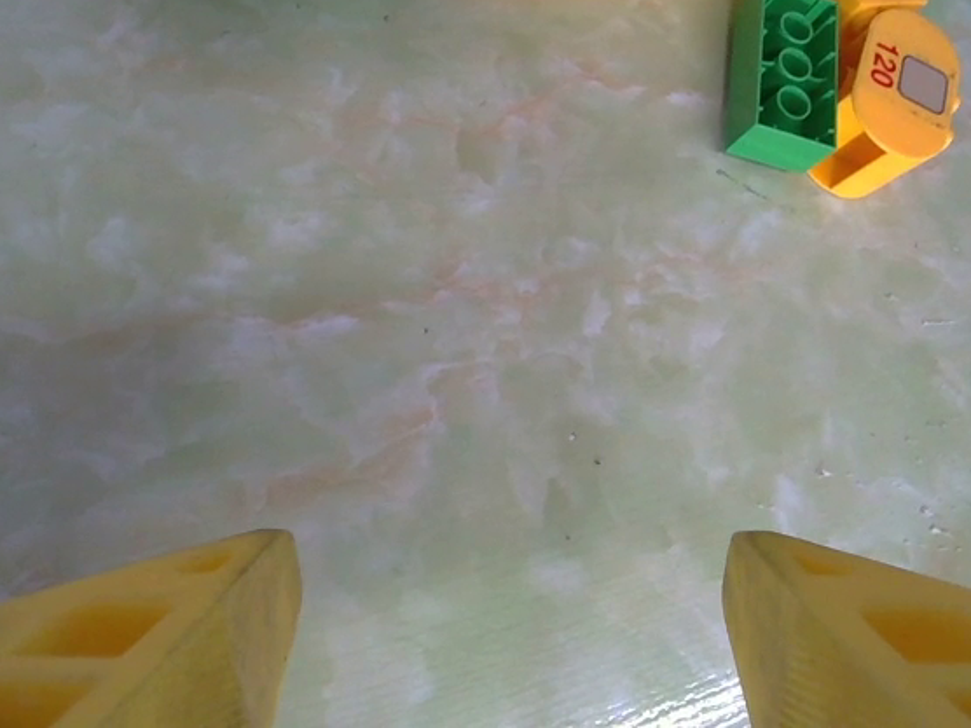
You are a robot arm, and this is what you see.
How should I move — left/right, up/down — so the gripper aims at the green lego @ (779, 124)? No need to be exact.
right 0.09 meters, up 0.01 meters
How far ahead of the fingertips is the green lego @ (779, 124), measured along the gripper's pointing direction? No need to be exact.
0.17 meters
